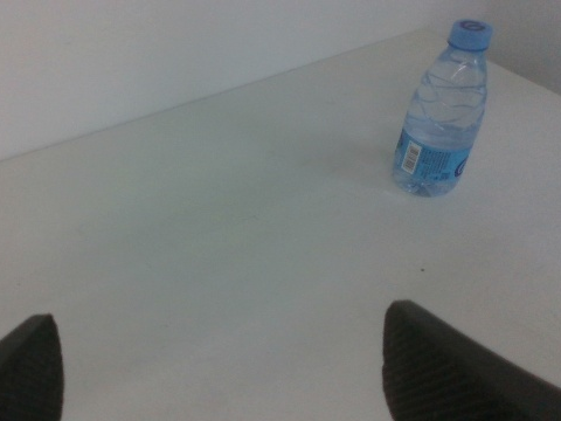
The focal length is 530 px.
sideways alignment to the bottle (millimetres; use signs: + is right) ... 199
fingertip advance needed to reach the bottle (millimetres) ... 365
